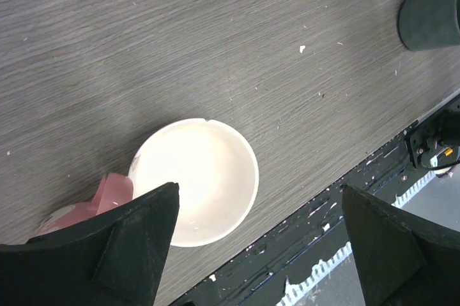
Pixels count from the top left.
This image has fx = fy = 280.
Question: In the photo, does the white bowl @ [197, 154] sit to the right or to the left of the fingertips?
Answer: left

Question: If someone slid the dark green cup over to the white bowl @ [197, 154], would it travel up or down in the frame?
Answer: down

Question: Imagine someone sliding the white bowl @ [197, 154] over to the dark green cup. Right or left, in the image?
Answer: right

